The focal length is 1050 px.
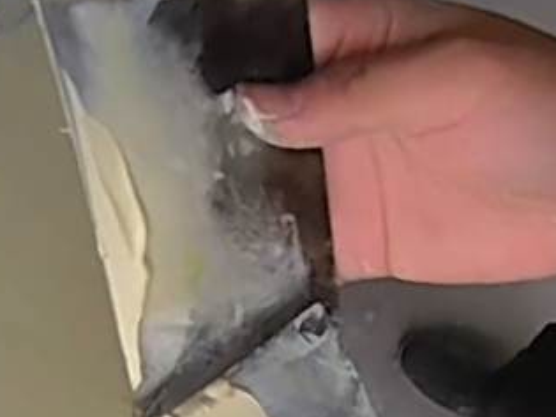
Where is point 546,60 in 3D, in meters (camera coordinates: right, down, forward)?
(0.071, -0.039, 0.285)

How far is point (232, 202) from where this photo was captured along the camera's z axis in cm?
29.2

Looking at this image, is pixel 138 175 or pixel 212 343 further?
pixel 212 343

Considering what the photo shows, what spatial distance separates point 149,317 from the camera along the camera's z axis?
0.942 feet

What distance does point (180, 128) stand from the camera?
0.273 meters

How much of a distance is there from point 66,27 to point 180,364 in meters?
0.107

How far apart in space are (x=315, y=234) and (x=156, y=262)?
2.25 inches

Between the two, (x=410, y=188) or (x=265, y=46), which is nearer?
(x=265, y=46)

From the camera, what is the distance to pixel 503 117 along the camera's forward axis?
0.910 feet

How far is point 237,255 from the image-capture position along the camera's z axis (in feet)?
0.987

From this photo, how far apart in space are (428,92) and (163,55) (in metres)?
0.069

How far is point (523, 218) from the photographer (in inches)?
12.13

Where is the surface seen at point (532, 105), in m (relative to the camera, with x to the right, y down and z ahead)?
(0.066, -0.027, 0.279)

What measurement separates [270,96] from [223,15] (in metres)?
0.024

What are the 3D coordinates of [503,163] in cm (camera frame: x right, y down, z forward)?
(6.0, -1.2, 28.4)

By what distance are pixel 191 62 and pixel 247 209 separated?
49 mm

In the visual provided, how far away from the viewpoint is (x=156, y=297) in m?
0.286

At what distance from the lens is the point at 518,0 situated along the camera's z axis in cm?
167.3

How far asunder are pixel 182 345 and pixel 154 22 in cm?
9.4

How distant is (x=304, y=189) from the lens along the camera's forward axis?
0.308m

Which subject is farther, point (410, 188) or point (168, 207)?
point (410, 188)
